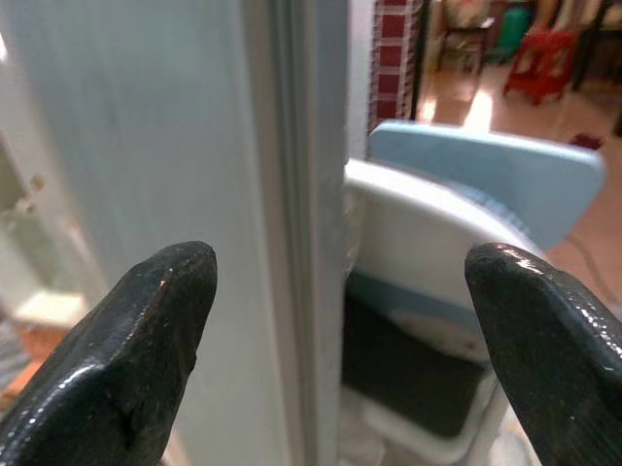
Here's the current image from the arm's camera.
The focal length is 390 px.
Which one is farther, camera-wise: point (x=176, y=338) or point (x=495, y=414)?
point (x=495, y=414)
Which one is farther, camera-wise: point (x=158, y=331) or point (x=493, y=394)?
point (x=493, y=394)
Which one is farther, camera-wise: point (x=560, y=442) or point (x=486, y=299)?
point (x=486, y=299)
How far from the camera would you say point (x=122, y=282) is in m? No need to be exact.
0.07 m
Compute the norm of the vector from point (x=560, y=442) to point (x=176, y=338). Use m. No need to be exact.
0.07 m
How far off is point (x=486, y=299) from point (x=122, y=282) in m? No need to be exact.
0.08 m
